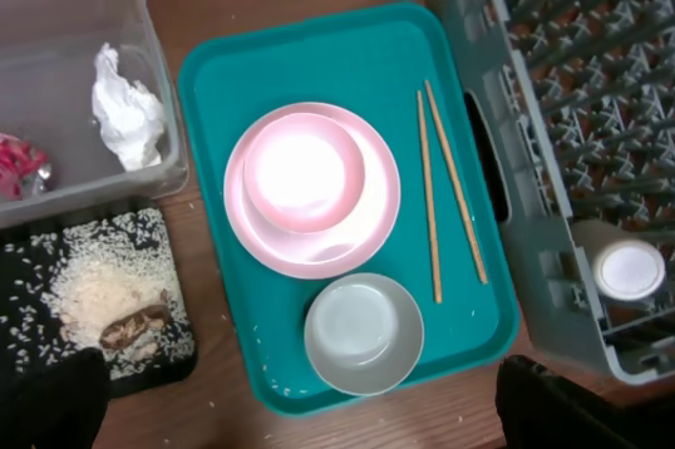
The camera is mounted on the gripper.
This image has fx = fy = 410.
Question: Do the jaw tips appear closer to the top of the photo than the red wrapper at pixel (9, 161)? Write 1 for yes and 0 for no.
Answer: 0

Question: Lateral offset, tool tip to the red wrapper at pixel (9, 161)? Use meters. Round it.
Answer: Left 0.29 meters

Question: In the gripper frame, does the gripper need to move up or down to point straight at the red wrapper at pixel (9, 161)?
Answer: Down

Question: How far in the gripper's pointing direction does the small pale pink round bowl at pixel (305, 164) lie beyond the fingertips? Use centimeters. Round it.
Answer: About 35 centimeters

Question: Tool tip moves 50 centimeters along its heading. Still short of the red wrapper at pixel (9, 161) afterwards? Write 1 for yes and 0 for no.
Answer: 0

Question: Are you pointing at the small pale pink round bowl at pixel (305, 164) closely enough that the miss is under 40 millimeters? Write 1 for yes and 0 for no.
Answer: 0

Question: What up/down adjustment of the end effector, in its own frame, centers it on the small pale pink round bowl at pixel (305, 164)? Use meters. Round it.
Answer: Down 0.06 meters

